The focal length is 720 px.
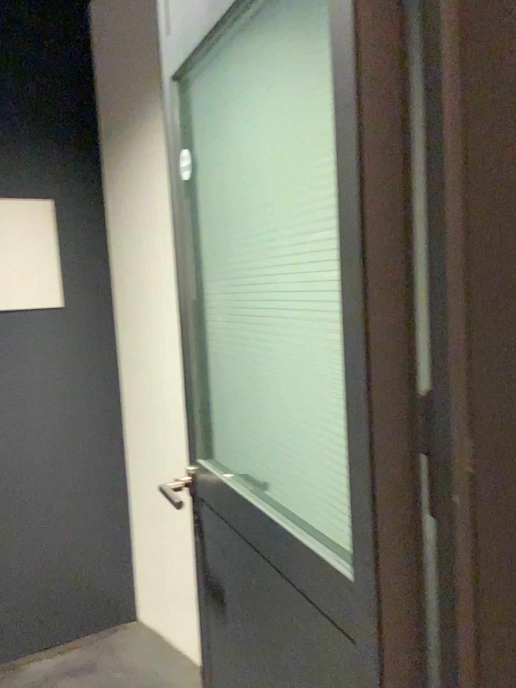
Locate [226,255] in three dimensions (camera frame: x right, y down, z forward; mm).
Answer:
(-54, -152, 1245)

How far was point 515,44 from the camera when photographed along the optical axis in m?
0.66

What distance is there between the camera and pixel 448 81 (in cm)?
71

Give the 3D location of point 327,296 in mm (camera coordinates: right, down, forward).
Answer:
(87, -60, 897)

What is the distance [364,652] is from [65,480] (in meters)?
2.30

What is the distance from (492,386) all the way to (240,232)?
58 centimetres

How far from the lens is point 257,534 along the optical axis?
1180 mm

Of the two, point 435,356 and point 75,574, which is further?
point 75,574

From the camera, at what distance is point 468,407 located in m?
0.73

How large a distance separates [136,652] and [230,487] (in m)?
1.84

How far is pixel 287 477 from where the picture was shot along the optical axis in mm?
1072

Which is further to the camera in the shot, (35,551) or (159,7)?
(35,551)

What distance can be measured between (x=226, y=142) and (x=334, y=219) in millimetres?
427

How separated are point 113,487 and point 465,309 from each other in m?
2.56

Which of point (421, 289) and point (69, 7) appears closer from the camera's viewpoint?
point (421, 289)

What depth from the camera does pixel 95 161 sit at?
2985 millimetres

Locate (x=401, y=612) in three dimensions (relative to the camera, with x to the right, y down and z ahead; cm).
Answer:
(17, 32, 85)

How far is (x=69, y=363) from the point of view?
116 inches

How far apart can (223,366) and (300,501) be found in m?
0.35

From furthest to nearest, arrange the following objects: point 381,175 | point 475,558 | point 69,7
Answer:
point 69,7
point 381,175
point 475,558

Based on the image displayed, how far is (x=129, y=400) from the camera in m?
2.95

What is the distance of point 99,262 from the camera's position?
2989mm

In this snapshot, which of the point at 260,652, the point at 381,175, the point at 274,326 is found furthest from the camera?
the point at 260,652
